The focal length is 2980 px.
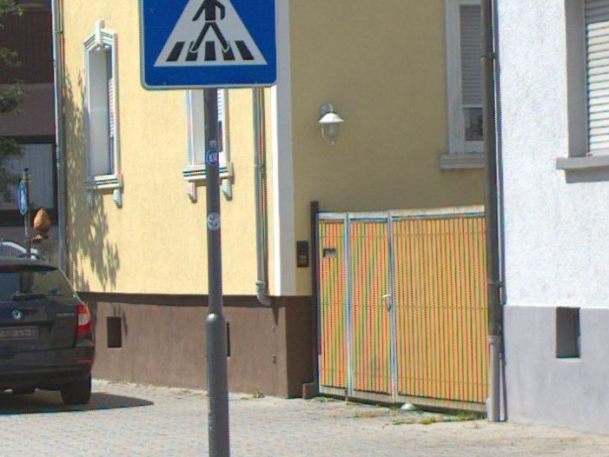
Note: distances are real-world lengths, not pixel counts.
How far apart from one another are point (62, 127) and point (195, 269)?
474 inches

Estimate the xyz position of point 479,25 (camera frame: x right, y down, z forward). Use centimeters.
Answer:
(169, -194, 2889)

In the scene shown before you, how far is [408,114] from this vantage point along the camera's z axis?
2868 cm

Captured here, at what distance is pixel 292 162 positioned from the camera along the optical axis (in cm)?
2873

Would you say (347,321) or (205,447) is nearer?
(205,447)

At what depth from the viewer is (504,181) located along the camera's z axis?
28.9 meters

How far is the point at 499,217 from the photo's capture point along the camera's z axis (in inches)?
1138

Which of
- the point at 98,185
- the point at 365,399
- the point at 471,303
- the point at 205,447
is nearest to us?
the point at 205,447

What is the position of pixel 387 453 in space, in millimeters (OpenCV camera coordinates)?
(592, 1606, 21385)

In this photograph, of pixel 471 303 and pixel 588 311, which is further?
pixel 471 303

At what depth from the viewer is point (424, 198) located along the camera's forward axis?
94.2 ft

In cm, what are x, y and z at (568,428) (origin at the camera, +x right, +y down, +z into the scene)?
(205, 154, 2321)

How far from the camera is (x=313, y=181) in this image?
2845 centimetres

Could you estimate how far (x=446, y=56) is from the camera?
2879cm

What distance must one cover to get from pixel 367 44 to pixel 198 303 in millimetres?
4461

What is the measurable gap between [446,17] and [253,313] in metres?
3.68

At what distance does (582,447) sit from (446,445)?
45.6 inches

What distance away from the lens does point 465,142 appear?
2884 cm

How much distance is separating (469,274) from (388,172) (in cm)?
335

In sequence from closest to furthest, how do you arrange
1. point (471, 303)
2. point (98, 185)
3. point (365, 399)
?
point (471, 303) < point (365, 399) < point (98, 185)

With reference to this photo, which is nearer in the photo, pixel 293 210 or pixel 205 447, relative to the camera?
pixel 205 447

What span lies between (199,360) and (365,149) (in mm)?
4134

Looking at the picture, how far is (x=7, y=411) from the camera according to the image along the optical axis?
93.7 ft
